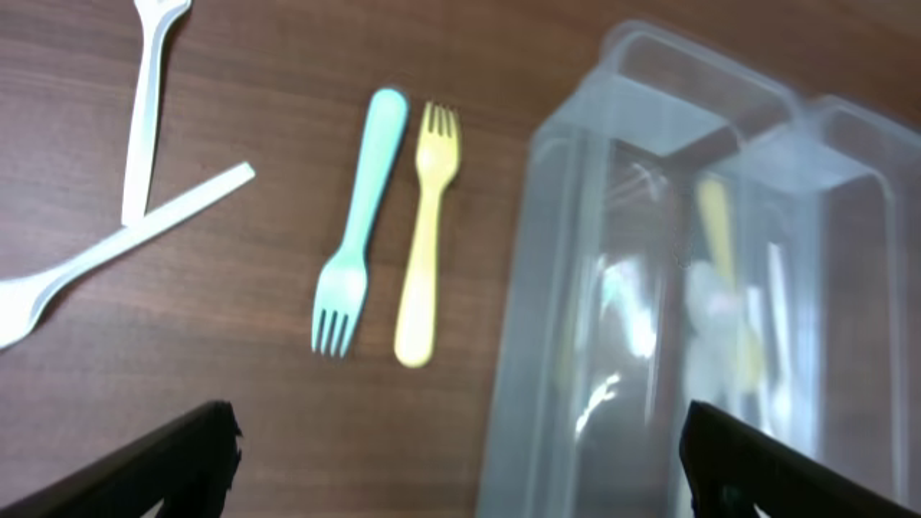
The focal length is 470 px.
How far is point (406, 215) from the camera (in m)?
0.279
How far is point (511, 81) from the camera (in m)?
0.318
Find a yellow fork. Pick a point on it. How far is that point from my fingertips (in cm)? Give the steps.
Where the fingertips would meet: at (456, 425), depth ≈ 9.5 cm
Yellow fork: at (439, 131), depth ≈ 29.2 cm
Ahead = object depth - fingertip depth = 29.2 - 9.5 = 19.7 cm
Right of the fingertips ≈ -1.2 cm
Down from the fingertips ≈ -11.4 cm
Straight-line distance = √(ahead² + right² + down²) = √(19.7² + (-1.2)² + (-11.4)²) = 22.8 cm
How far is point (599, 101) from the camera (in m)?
0.219
